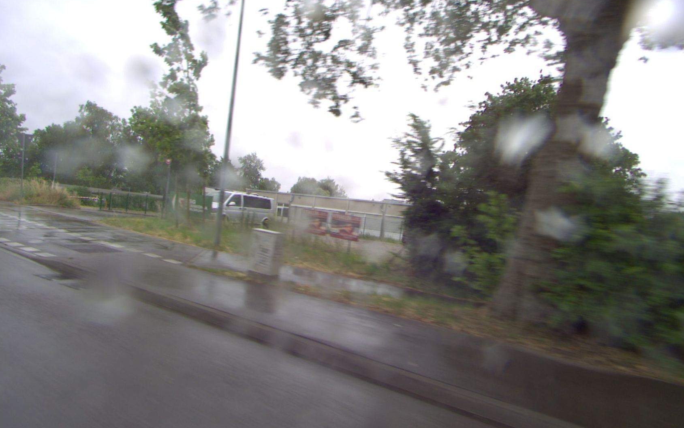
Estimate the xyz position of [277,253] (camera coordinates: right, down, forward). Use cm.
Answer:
(-128, 76, 794)

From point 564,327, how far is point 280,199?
1904 inches

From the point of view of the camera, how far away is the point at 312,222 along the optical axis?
14.7m

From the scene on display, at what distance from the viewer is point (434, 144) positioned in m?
11.8

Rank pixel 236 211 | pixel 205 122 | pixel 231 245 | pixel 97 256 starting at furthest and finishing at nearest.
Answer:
1. pixel 236 211
2. pixel 205 122
3. pixel 231 245
4. pixel 97 256

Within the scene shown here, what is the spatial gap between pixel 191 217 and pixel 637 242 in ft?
55.2

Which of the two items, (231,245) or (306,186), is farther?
(306,186)

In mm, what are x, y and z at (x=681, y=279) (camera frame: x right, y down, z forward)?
(4401, 821, 5102)

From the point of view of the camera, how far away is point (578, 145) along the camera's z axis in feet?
18.8

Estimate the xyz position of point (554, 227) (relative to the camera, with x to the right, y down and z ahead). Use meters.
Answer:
(3.09, 0.19, 5.77)

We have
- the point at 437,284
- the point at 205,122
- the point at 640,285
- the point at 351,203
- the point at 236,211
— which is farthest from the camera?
the point at 351,203

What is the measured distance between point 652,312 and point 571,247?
4.11 ft

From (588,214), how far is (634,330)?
5.07ft

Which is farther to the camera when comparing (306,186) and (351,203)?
(306,186)

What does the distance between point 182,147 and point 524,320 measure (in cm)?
1271

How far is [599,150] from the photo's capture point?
5846mm

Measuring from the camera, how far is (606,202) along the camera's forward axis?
5.38m

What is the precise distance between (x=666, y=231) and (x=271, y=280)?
247 inches

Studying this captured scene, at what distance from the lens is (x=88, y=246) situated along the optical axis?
32.3 ft

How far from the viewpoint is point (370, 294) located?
7866 millimetres

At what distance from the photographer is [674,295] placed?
16.2ft

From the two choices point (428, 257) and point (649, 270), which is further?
point (428, 257)

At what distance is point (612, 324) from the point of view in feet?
17.3
